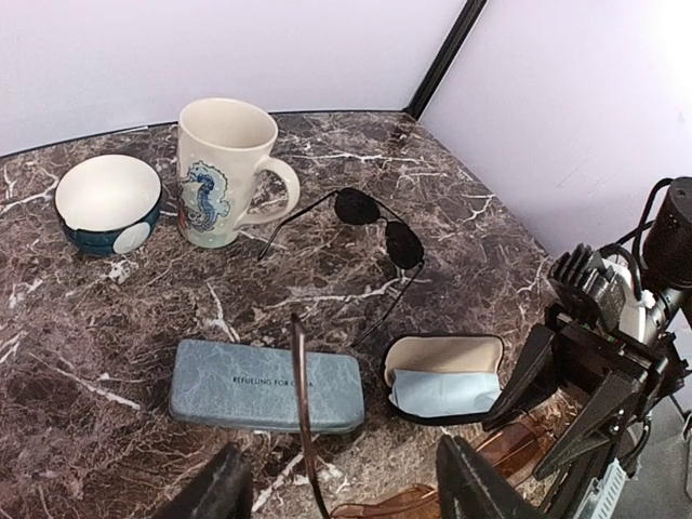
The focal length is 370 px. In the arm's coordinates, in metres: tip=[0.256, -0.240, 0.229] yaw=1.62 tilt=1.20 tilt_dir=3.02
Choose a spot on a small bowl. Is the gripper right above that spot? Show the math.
Small bowl: at (109, 195)
Spot straight below the gripper: (239, 506)
Gap right in the image: about -0.190 m
Gap up in the image: about 0.259 m
Image right, in the arm's axes = (cos(yaw), sin(yaw)) = (cos(1.62), sin(1.62)) = (-0.049, 0.999)
Image up, in the arm's axes = (-sin(yaw), cos(yaw)) = (-0.999, -0.049)
Move = gap right * image right + gap up * image up = -0.190 * (-0.049, 0.999) + 0.259 * (-0.999, -0.049) = (-0.249, -0.203) m
New position = tip + move = (0.256, -0.240) + (-0.249, -0.203) = (0.007, -0.443) m
Length of the move = sqrt((-0.249)^2 + (-0.203)^2) = 0.321 m
Lined up (within 0.02 m)? 0.321 >= 0.02, so no
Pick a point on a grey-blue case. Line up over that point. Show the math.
Grey-blue case: at (236, 386)
Spot straight below the gripper: (239, 506)
Gap right in the image: about -0.016 m
Gap up in the image: about 0.092 m
Image right, in the arm's axes = (cos(yaw), sin(yaw)) = (cos(1.62), sin(1.62)) = (-0.049, 0.999)
Image up, in the arm's axes = (-sin(yaw), cos(yaw)) = (-0.999, -0.049)
Move = gap right * image right + gap up * image up = -0.016 * (-0.049, 0.999) + 0.092 * (-0.999, -0.049) = (-0.091, -0.020) m
New position = tip + move = (0.256, -0.240) + (-0.091, -0.020) = (0.165, -0.260) m
Length of the move = sqrt((-0.091)^2 + (-0.020)^2) = 0.093 m
Lined up already (within 0.02 m)? 0.093 >= 0.02, so no
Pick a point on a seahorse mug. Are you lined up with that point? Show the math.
Seahorse mug: at (227, 135)
Spot straight below the gripper: (239, 506)
Gap right in the image: about -0.079 m
Gap up in the image: about 0.308 m
Image right, in the arm's axes = (cos(yaw), sin(yaw)) = (cos(1.62), sin(1.62)) = (-0.049, 0.999)
Image up, in the arm's axes = (-sin(yaw), cos(yaw)) = (-0.999, -0.049)
Move = gap right * image right + gap up * image up = -0.079 * (-0.049, 0.999) + 0.308 * (-0.999, -0.049) = (-0.304, -0.094) m
New position = tip + move = (0.256, -0.240) + (-0.304, -0.094) = (-0.048, -0.334) m
Length of the move = sqrt((-0.304)^2 + (-0.094)^2) = 0.318 m
Lined up (within 0.02 m)? 0.318 >= 0.02, so no
